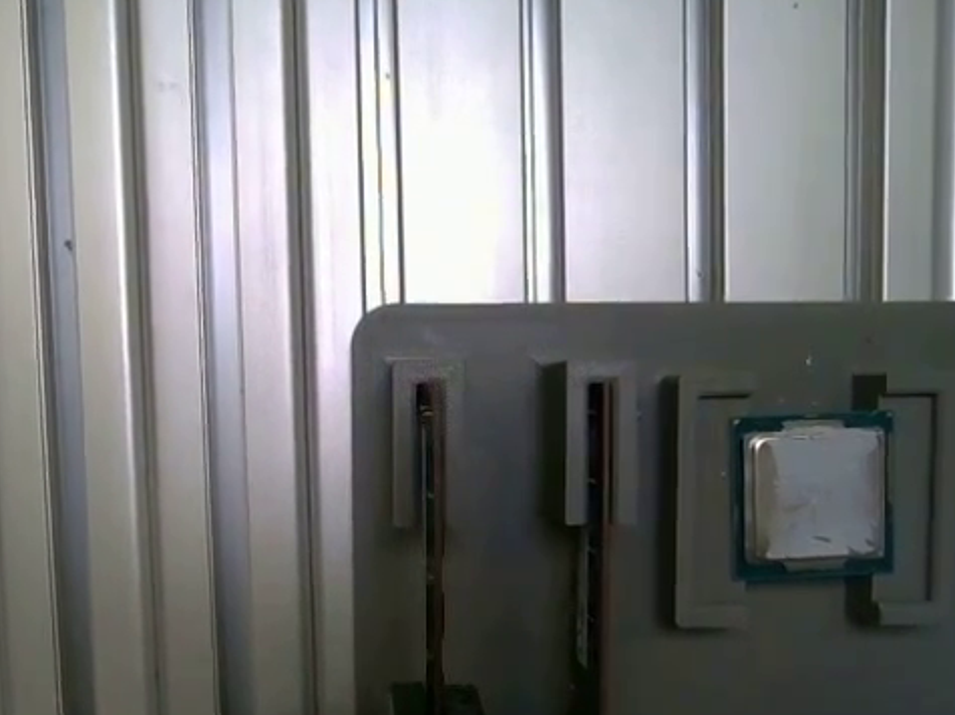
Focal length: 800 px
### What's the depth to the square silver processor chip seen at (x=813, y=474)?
0.177 m from the camera.

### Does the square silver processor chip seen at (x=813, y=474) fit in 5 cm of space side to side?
Yes

